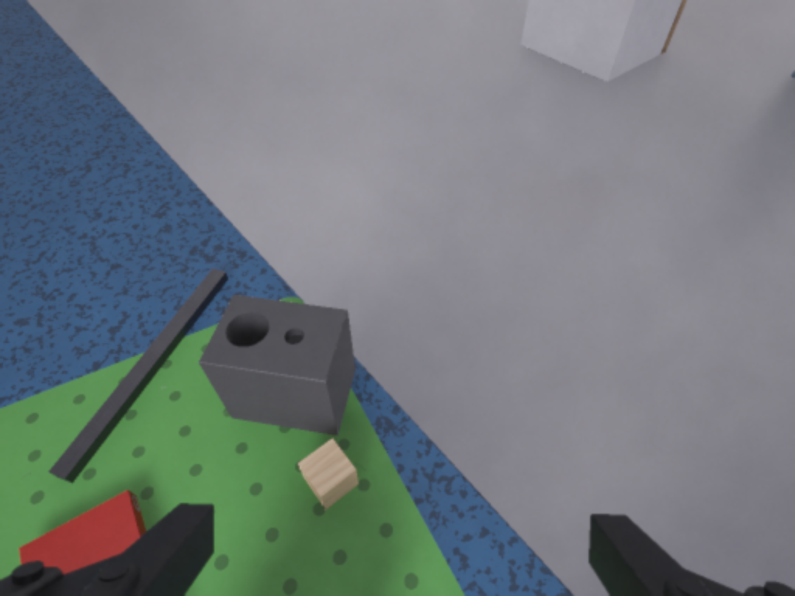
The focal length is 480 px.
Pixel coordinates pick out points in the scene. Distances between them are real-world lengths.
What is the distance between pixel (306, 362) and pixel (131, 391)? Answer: 0.15 metres
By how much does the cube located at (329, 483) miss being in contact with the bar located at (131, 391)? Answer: 0.14 metres
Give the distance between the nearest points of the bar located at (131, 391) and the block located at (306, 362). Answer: 0.06 metres
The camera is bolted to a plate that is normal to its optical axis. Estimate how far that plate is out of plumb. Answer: 50 deg
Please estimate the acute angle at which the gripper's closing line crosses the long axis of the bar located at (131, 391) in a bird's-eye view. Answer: 73 deg
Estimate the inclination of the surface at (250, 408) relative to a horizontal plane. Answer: 90 deg
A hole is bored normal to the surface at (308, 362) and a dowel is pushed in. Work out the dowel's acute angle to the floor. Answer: 90 deg
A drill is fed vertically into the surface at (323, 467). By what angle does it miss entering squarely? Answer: 0 deg
